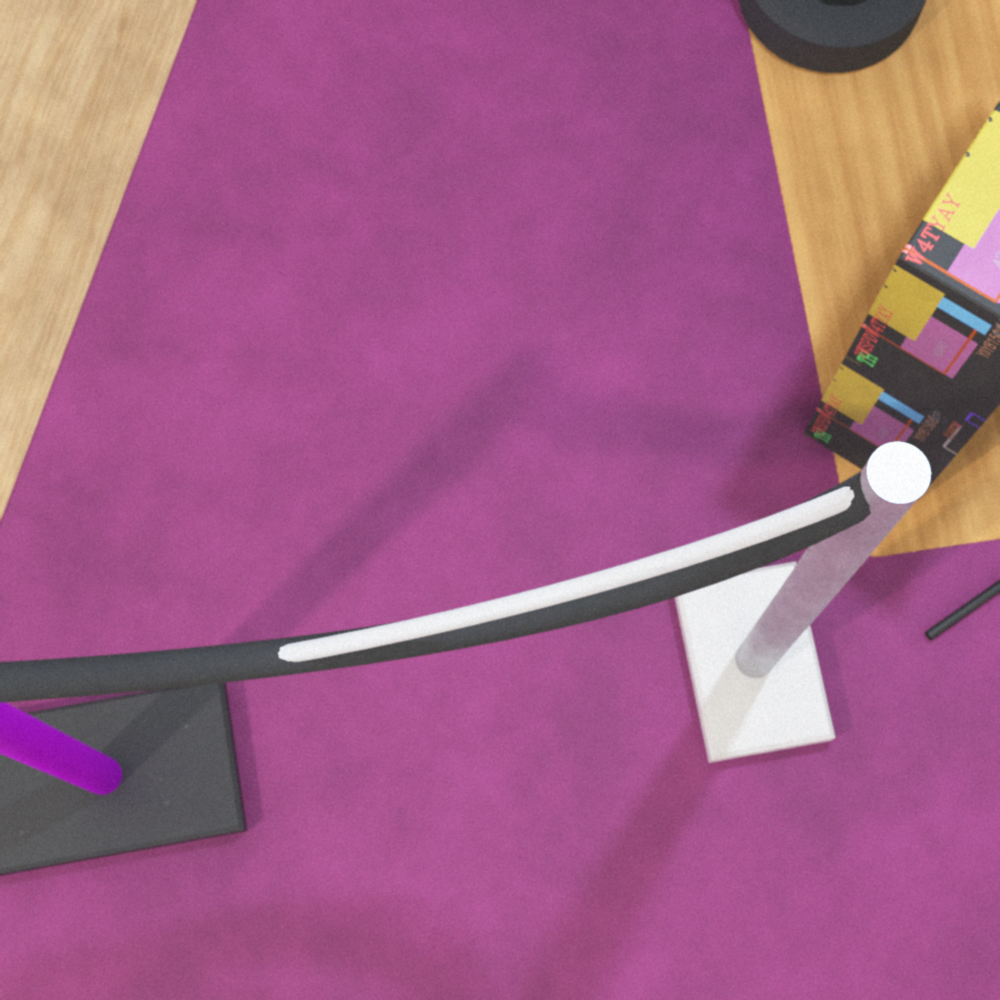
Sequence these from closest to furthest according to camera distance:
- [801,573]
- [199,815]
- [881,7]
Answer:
[801,573] → [199,815] → [881,7]

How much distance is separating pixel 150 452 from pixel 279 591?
0.305 ft

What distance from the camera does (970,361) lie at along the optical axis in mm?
703

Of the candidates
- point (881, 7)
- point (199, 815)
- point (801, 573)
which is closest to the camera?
point (801, 573)

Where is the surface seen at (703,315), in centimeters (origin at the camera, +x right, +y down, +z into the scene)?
(9.9, -9.0, 89.8)

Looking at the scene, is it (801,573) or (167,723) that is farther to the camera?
(167,723)

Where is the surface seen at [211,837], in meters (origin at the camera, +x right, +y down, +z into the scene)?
(-0.130, 0.152, 0.834)

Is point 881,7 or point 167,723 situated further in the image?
point 881,7

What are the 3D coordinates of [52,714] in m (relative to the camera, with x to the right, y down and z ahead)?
(-0.203, 0.097, 0.838)

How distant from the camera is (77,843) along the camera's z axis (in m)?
0.823

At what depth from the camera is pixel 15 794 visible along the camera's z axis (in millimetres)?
829

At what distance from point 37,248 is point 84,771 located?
1.119 metres

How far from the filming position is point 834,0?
0.895 meters

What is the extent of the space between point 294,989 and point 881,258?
444 millimetres

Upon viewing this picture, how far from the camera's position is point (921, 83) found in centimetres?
92.7

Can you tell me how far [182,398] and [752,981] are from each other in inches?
14.94

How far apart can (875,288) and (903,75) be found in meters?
0.115

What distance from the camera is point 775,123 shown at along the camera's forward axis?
0.922 metres

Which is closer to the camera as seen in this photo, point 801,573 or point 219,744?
point 801,573

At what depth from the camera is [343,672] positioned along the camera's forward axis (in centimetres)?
85.6

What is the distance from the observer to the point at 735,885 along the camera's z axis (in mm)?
831

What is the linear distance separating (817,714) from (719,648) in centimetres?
5.3

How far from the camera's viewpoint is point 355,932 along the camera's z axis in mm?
827
